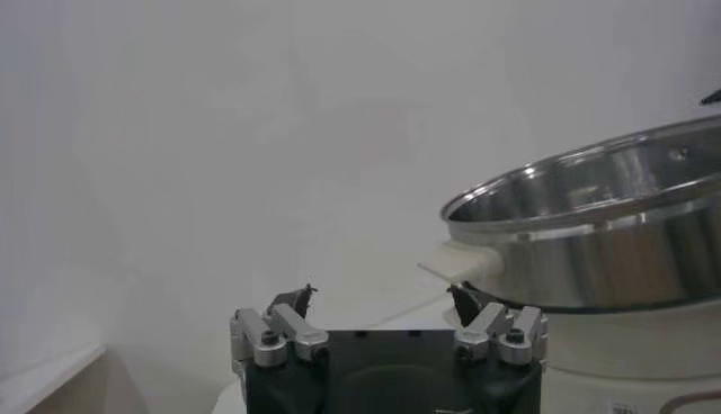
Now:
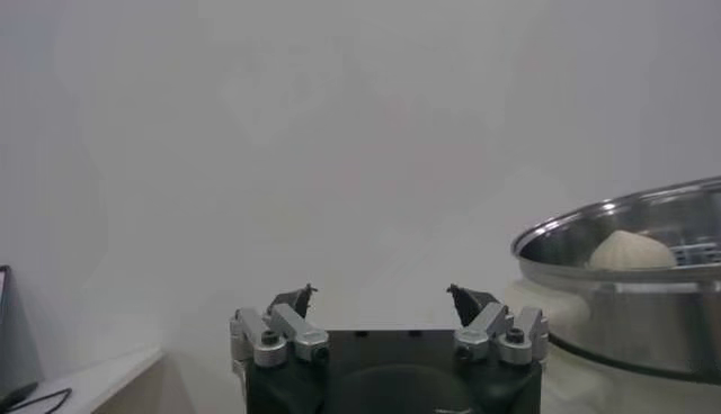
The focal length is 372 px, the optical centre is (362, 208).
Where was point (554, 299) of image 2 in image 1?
[474, 255]
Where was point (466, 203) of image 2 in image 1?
[407, 176]
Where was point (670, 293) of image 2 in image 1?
[568, 237]
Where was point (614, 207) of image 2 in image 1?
[534, 171]
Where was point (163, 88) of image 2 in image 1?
[80, 68]
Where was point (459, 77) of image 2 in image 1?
[394, 52]
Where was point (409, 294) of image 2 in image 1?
[357, 268]
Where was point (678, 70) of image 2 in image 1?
[592, 44]
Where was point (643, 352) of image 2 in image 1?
[550, 293]
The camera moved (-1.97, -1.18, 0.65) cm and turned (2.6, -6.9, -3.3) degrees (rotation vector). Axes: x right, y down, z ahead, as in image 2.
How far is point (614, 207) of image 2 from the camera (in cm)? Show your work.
Match in image 1: (534, 171)
Lens distortion: small
Without the rotation = (534, 171) rotated by (-2.6, 6.9, 3.3) degrees = (593, 198)
Parallax in x = 593 − 614 = -21 px
Pixels from centre = 593 − 362 = 231 px
Depth = (focal length × move right − pixels from centre × move ahead) ÷ parallax = (372 × (-1.97) − 231 × 0.65) ÷ (-21) = (-732.84 − 150.15) ÷ (-21) = -882.99 ÷ (-21) = 42.0 cm
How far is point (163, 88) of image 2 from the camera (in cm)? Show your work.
Match in image 1: (80, 68)
Lens distortion: small
Without the rotation = (80, 68) rotated by (-2.6, 6.9, 3.3) degrees = (156, 83)
Parallax in x = 156 − 163 = -7 px, too small to triangulate
Depth ≈ 69.1 cm
